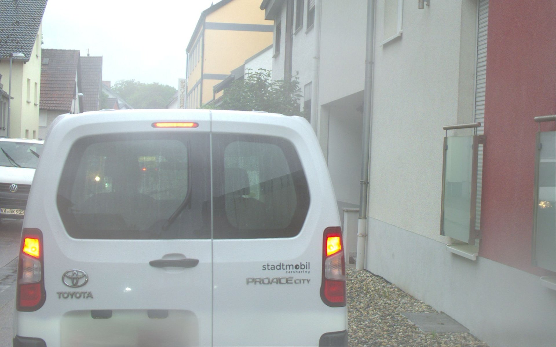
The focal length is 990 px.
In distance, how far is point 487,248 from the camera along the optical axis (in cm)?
858

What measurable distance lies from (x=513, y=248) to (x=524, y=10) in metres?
1.85

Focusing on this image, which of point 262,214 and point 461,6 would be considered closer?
point 262,214

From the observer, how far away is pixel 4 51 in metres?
52.4

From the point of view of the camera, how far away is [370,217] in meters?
13.8

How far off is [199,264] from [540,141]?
334 cm

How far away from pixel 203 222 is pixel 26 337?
103 cm

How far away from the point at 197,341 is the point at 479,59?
211 inches

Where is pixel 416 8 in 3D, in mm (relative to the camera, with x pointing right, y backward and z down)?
(1657, -11730, -1899)

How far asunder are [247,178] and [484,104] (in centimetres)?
484

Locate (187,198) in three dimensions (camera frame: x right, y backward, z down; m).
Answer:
(-0.45, -5.03, 0.14)

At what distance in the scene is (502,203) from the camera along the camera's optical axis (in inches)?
323

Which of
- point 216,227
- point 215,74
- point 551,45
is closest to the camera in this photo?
point 216,227

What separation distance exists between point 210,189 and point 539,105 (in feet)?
11.0

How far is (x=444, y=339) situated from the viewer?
8.54 metres

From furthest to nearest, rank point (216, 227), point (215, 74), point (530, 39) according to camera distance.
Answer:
point (215, 74) → point (530, 39) → point (216, 227)

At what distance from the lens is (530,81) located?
7.54 m

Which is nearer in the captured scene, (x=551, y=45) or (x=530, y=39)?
(x=551, y=45)

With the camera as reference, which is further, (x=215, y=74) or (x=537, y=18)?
(x=215, y=74)

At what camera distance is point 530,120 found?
752 cm

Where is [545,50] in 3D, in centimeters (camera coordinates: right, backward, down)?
(197, -725, -87)

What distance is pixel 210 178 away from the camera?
16.5 ft

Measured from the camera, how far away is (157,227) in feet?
16.4
